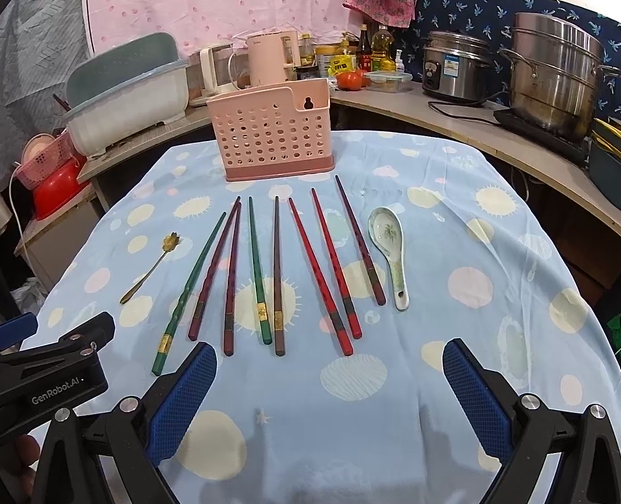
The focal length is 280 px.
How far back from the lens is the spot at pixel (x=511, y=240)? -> 253 millimetres
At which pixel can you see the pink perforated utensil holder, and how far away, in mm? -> (x=274, y=144), 411 millimetres
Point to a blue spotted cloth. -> (x=419, y=369)
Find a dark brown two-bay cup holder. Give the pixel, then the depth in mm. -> not in frame
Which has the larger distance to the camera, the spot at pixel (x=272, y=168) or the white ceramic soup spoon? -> the spot at pixel (x=272, y=168)
